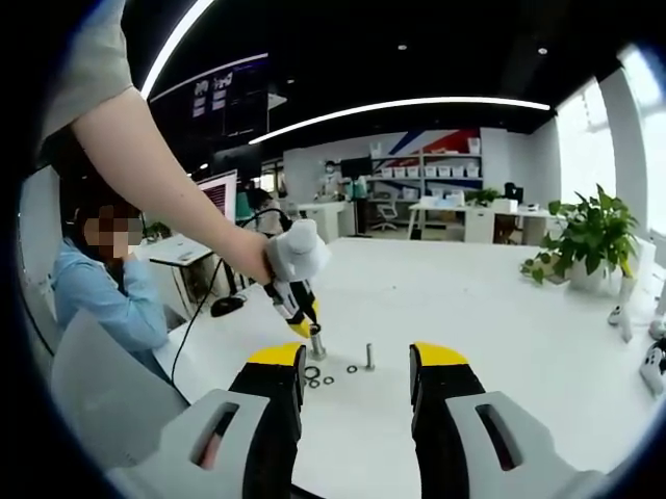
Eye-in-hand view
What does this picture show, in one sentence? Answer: A person's arm holds a white and black device with yellow tips over small metal parts and rings on a white table in an office, with a gripper's jaws in the foreground.
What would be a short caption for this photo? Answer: Handling small metal parts in an office
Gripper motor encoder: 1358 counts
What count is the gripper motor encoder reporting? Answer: The gripper motor encoder reads 1358 counts.
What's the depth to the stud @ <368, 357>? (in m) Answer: 0.349m
